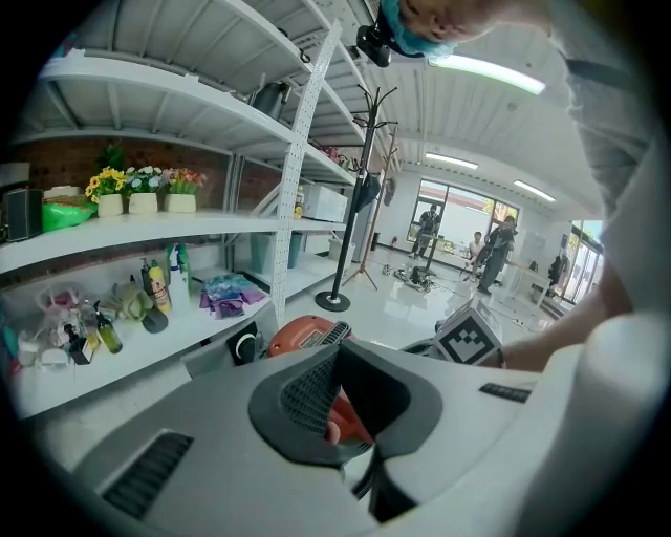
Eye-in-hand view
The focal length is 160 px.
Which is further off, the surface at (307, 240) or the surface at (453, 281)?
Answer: The farther one is the surface at (453, 281).
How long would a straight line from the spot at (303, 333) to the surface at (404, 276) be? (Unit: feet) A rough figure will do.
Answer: They're about 7 ft apart.
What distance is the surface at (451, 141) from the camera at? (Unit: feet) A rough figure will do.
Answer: Approximately 7 ft.
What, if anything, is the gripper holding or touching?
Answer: Possibly a red object between its jaws
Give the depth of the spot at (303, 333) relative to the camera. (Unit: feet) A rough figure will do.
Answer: Looks like 1 ft.
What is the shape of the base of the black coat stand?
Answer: The base of the coat stand is round and flat, like a disc.
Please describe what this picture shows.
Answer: A wide-angle view past a grey and black gripper shows white metal shelves holding potted flowers, bottles and other items, with several people in a bright room beyond.
